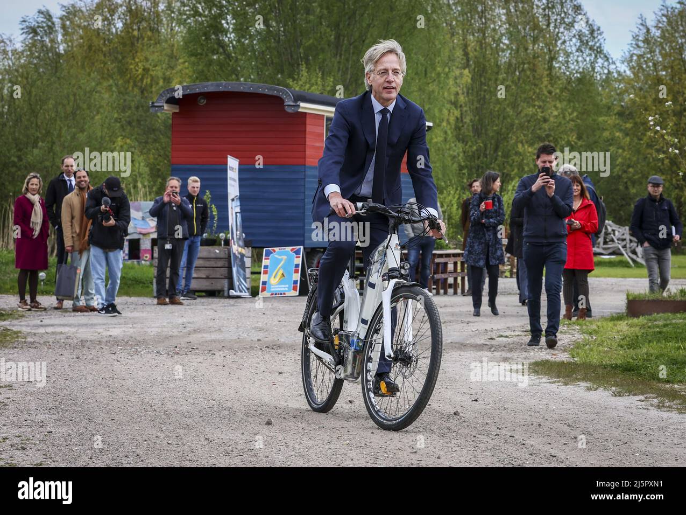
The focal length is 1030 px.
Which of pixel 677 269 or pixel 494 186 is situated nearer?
pixel 494 186

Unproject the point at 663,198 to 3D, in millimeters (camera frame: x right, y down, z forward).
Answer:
(5106, -938, 16434)

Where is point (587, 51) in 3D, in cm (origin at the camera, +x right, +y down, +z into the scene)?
(1420, -1197, 6000)

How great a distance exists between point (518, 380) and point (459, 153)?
37.4m

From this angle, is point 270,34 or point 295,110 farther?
point 270,34

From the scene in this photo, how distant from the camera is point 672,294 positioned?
45.6 feet

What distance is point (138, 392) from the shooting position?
7.86 m

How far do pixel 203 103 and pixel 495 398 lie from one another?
15.6 m

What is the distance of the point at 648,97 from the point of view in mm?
45657

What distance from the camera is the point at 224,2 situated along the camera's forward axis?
35.8 metres

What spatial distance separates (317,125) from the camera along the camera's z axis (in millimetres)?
21936

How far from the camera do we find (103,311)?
589 inches

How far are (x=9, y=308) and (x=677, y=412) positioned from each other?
37.1ft

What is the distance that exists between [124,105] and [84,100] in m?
10.6

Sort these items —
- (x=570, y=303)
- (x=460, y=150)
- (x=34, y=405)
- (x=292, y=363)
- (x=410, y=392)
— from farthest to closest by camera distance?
(x=460, y=150), (x=570, y=303), (x=292, y=363), (x=34, y=405), (x=410, y=392)

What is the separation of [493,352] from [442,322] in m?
3.43

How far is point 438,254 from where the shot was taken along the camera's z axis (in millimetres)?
20770

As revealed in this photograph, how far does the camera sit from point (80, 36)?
160ft

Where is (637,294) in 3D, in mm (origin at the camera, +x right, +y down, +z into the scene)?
(4011, 509, 14041)

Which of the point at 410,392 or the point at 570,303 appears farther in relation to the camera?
the point at 570,303

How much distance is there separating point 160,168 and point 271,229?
72.6ft

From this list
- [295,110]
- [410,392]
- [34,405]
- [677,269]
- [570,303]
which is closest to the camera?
[410,392]

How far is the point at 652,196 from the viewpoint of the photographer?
16.2m
